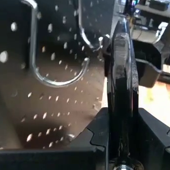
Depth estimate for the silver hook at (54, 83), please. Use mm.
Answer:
171 millimeters
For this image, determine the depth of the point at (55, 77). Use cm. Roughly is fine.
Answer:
17 centimeters
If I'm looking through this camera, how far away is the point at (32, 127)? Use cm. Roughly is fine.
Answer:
16 centimeters
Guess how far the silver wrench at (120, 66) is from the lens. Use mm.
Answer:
80 millimeters
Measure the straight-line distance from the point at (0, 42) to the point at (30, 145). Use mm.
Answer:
98 millimeters
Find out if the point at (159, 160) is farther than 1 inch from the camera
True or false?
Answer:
True
